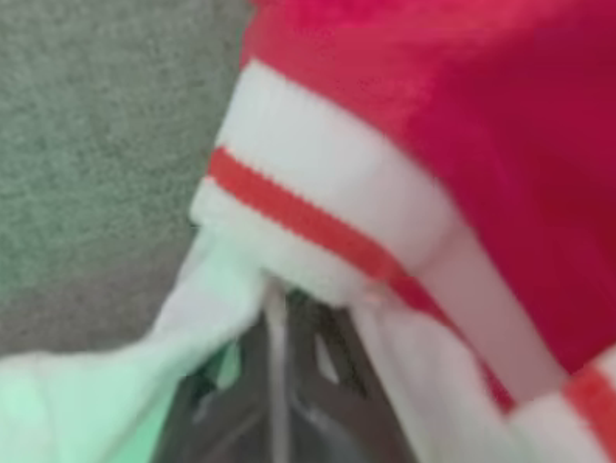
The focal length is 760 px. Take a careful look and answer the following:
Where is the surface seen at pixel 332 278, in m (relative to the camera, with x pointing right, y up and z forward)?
(0.003, -0.006, 0.100)

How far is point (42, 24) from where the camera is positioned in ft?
0.315

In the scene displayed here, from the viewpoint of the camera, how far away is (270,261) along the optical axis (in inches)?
3.89

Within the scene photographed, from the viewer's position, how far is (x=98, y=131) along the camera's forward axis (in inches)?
4.05

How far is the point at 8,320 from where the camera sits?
0.362 ft

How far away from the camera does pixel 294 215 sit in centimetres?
9.7

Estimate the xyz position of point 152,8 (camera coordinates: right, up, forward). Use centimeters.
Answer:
(-2.1, 3.0, 9.8)

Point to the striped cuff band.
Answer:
[318,215]

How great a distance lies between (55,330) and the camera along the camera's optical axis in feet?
0.370

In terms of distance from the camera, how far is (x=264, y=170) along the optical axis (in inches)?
3.77

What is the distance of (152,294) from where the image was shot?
114 mm
